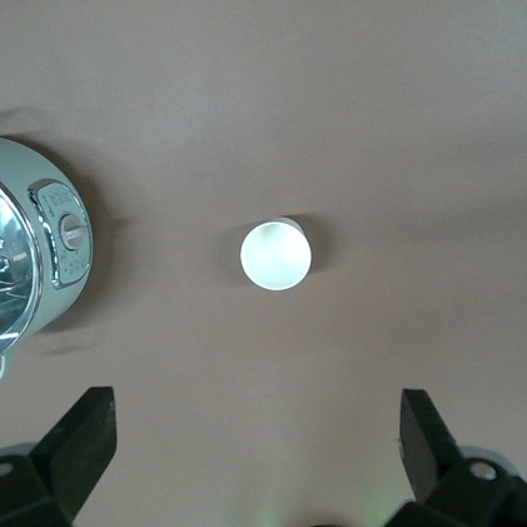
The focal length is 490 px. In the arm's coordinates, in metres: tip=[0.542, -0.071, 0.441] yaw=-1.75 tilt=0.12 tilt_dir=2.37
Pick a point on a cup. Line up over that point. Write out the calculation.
Cup: at (276, 254)
Spot straight below the gripper: (303, 215)
Gap right in the image ≈ -0.030 m
Gap up in the image ≈ -0.036 m
Image right, in the arm's axes = (cos(yaw), sin(yaw)) = (cos(-1.75), sin(-1.75)) = (-0.178, -0.984)
Image up, in the arm's axes = (-sin(yaw), cos(yaw)) = (0.984, -0.178)
Move = gap right * image right + gap up * image up = -0.030 * (-0.178, -0.984) + (-0.036) * (0.984, -0.178) = (-0.030, 0.036) m
New position = tip + move = (0.542, -0.071) + (-0.030, 0.036) = (0.512, -0.035) m
Distance to move = sqrt((-0.030)^2 + 0.036^2) = 0.047 m
Lined up to begin with (within 0.02 m)? 0.047 >= 0.02, so no
